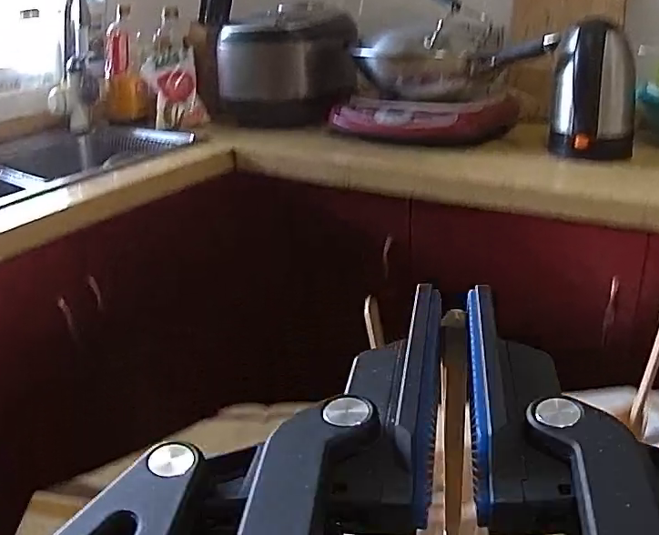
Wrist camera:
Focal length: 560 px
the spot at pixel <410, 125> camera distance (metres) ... 0.92
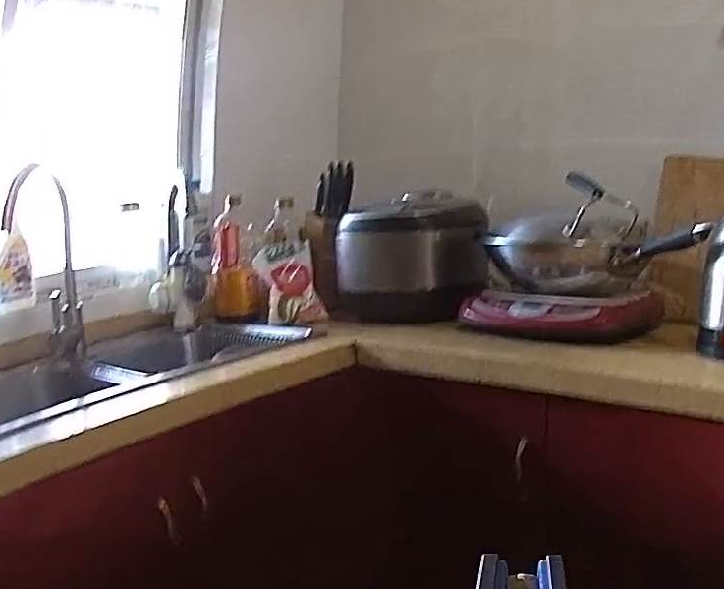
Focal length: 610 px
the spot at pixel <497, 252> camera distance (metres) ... 1.05
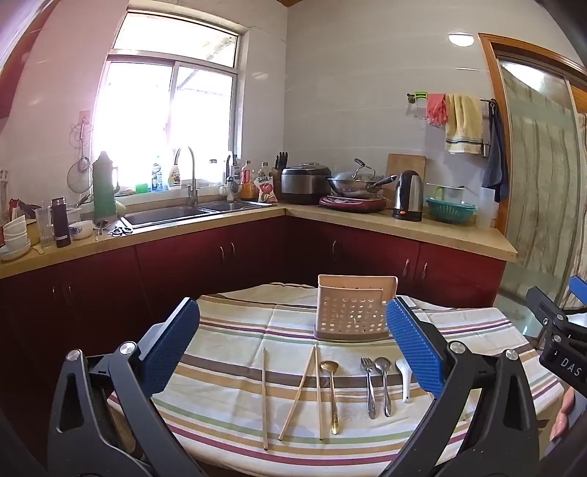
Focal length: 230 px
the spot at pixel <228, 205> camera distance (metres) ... 1.35
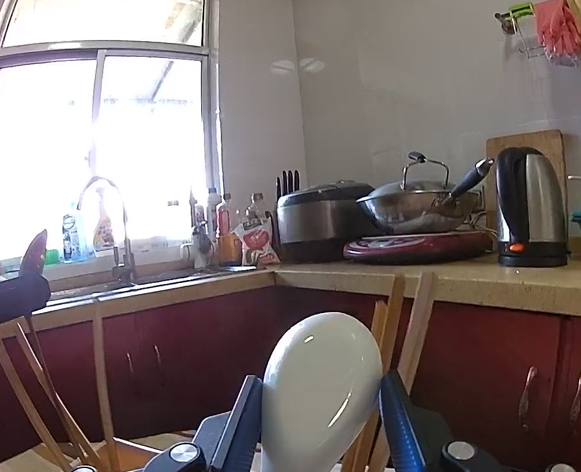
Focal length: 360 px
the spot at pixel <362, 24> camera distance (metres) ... 1.38
